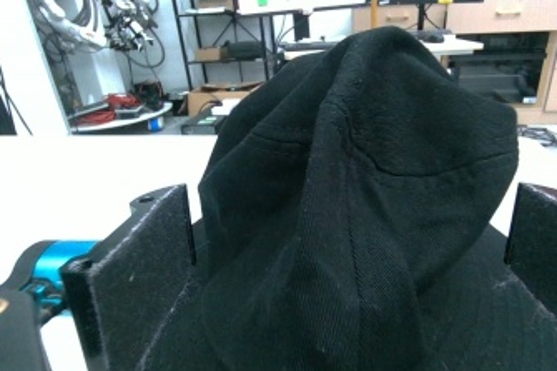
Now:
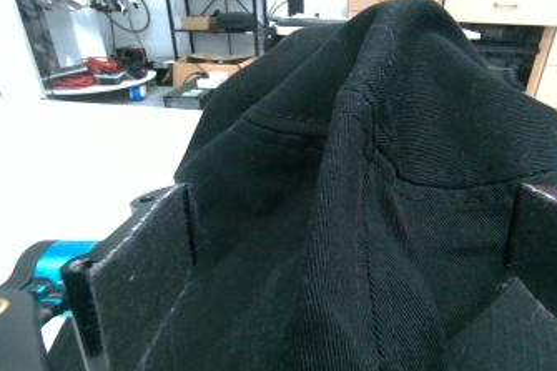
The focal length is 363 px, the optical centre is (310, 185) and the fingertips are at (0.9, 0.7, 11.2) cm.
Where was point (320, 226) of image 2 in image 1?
[308, 202]
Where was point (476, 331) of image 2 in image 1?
[464, 305]
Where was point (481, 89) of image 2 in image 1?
[442, 94]
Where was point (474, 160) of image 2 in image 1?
[441, 151]
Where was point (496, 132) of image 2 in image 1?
[456, 127]
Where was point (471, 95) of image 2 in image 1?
[434, 100]
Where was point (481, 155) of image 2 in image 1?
[446, 146]
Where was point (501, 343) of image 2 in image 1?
[487, 315]
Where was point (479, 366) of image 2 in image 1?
[465, 331]
